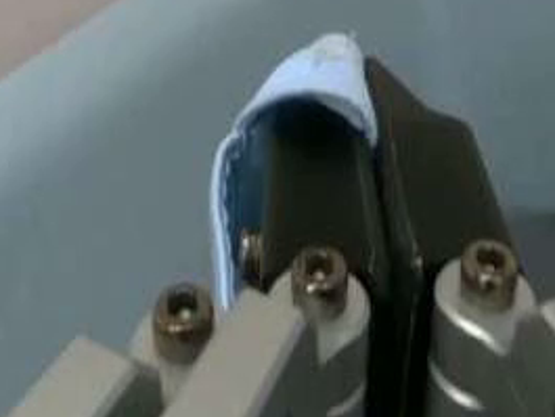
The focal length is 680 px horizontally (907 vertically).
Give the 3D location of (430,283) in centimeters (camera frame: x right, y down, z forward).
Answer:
(2.2, 0.8, 9.8)

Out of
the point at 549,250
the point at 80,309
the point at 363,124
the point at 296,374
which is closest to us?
the point at 296,374

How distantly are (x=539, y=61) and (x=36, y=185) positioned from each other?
1.678ft

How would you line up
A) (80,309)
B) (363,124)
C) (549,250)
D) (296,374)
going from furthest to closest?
(549,250)
(80,309)
(363,124)
(296,374)

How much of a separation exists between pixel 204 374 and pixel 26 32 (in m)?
0.613

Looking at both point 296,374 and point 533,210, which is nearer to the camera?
point 296,374

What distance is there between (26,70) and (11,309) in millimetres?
146

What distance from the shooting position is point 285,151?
11.7 cm

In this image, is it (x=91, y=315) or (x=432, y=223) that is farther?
(x=91, y=315)

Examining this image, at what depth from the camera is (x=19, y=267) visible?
0.509m

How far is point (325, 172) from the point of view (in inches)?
4.49

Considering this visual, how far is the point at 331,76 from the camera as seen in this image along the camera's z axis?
0.128m

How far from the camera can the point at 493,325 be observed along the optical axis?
0.093 m

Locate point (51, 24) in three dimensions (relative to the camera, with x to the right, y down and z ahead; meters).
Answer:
(-0.218, -0.133, 0.644)

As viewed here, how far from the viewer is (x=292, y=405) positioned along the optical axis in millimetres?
82

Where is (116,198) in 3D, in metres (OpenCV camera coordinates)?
(-0.131, -0.007, 0.553)

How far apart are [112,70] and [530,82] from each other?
0.445 meters

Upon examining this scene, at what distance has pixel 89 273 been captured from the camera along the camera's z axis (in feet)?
1.787

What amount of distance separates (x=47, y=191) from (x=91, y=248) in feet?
0.161

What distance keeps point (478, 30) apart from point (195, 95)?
340mm

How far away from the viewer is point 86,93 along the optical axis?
544 millimetres

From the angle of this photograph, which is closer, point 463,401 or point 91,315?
point 463,401

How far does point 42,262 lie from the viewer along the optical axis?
0.521 metres
